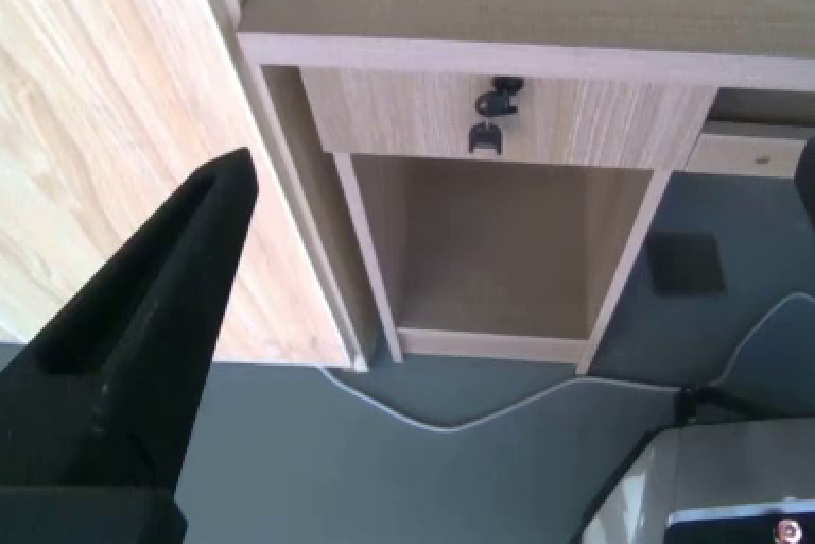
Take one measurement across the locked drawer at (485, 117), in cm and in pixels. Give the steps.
Real span ≈ 28.4 cm
Opposite edges: (313, 108), (698, 129)
Span in the image = √((698 − 313)² + (129 − 108)²) = 386 px
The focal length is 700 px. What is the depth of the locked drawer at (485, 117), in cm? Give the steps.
Distance = focal length × real span / span in the image = 700 × 28.4 / 386 = 51.5 cm
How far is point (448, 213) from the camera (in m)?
1.04
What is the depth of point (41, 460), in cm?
7.3
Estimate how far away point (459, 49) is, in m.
0.43
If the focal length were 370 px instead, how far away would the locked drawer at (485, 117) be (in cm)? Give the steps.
Distance = focal length × real span / span in the image = 370 × 28.4 / 386 = 27.2 cm
